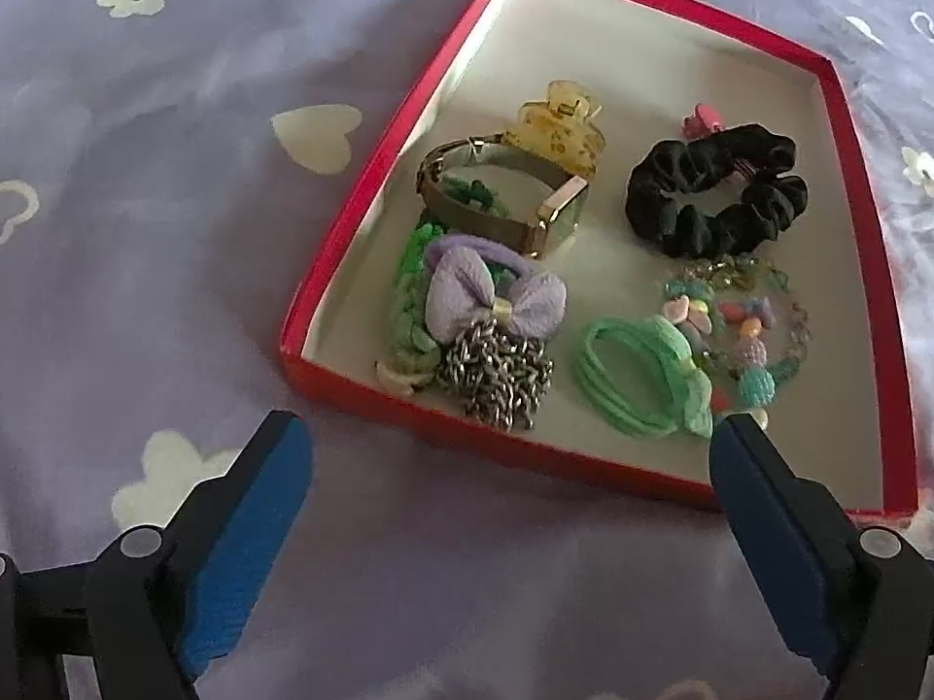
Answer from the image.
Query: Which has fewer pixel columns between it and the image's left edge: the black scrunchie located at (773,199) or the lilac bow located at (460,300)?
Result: the lilac bow
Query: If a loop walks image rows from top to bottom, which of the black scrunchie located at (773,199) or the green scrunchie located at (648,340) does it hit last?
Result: the green scrunchie
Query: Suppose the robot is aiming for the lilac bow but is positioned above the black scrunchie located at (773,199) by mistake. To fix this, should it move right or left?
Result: left
